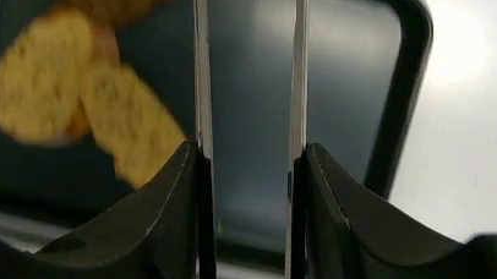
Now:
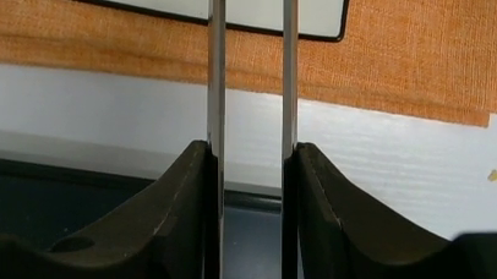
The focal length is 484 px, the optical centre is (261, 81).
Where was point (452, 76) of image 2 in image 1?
out of view
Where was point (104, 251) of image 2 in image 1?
on the gripper
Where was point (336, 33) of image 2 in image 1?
out of view
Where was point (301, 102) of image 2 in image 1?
out of view
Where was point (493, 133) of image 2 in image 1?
out of view
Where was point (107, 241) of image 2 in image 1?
on the gripper
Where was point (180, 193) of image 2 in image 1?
on the gripper
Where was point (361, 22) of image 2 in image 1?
out of view
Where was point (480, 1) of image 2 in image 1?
out of view
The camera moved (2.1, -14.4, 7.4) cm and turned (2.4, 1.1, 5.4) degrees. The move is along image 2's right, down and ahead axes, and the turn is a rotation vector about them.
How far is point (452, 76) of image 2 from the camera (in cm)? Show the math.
Same point in image 1: out of view, so can't triangulate
Depth by eye ≈ 29.0 cm
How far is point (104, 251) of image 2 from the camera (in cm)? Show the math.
Same point in image 1: it moves with the camera, so can't triangulate
Depth by eye ≈ 7.0 cm
